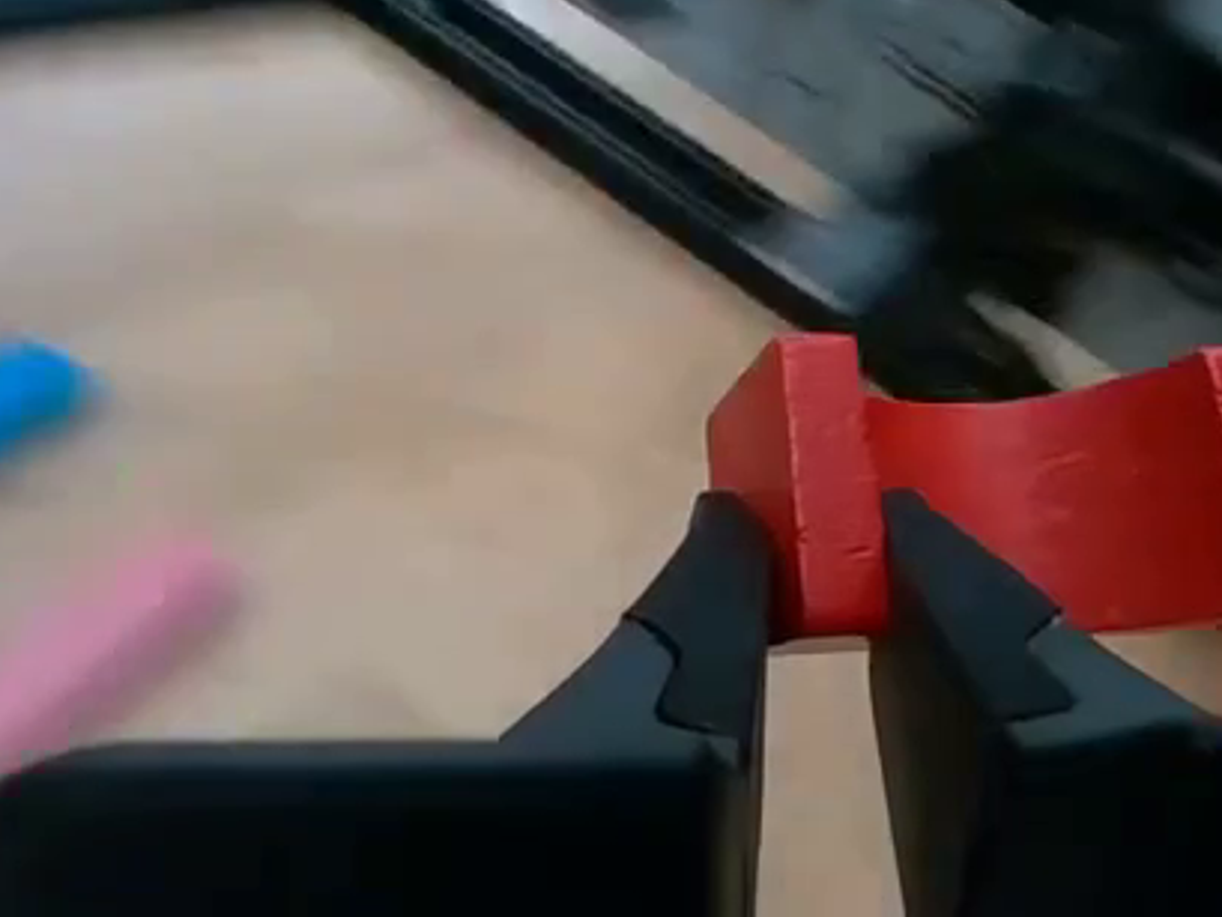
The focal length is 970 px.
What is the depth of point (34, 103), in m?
0.384
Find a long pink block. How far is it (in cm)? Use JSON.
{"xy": [10, 703], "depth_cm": 21.6}
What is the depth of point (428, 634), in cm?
28.6
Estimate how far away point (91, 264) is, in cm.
33.6
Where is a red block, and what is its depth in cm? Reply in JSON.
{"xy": [787, 434], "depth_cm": 9.7}
